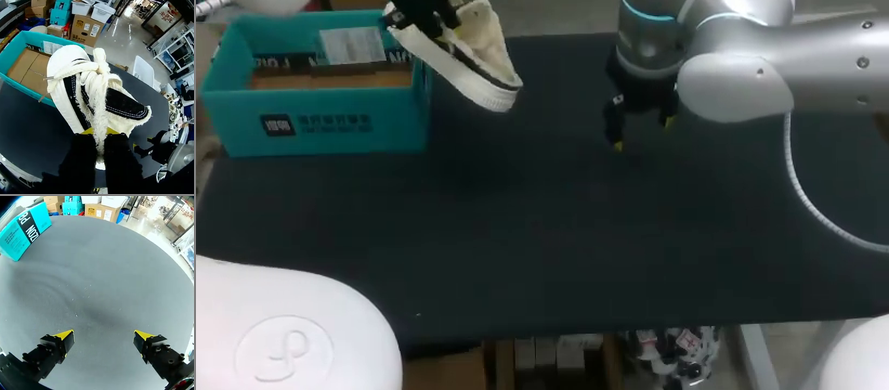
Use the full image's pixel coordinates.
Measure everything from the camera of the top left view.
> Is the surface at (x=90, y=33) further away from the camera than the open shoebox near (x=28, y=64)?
yes
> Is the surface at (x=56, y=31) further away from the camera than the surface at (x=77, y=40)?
no
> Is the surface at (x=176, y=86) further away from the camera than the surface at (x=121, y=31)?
yes
